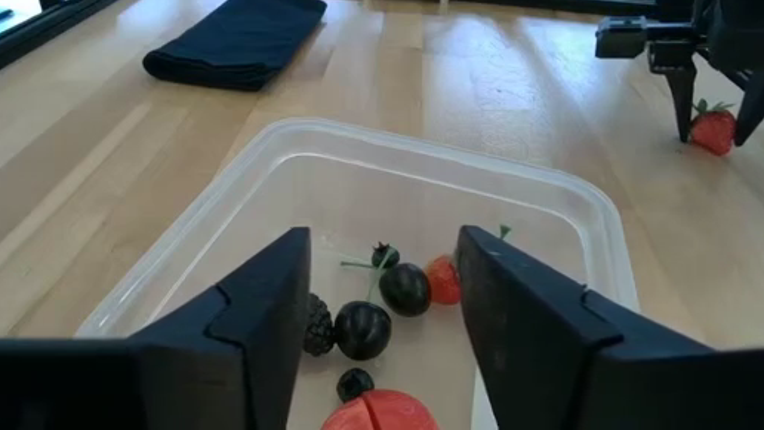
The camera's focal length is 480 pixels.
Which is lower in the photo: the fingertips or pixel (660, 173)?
In the photo, the fingertips appear lower than pixel (660, 173).
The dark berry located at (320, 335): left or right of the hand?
Left for the dark berry located at (320, 335).
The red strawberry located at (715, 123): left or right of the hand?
Right for the red strawberry located at (715, 123).
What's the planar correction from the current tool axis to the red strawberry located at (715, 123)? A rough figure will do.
Go 29 cm right and 4 cm down.
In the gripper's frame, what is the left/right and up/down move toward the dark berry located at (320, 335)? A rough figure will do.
You'd move 2 cm left and 9 cm down.
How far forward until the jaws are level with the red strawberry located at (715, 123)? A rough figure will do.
Roughly 28 cm ahead of the tips.
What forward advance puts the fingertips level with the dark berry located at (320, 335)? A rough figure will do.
About 9 cm along the axis.
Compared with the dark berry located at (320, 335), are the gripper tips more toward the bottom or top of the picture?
The gripper tips are closer to the top edge than the dark berry located at (320, 335).
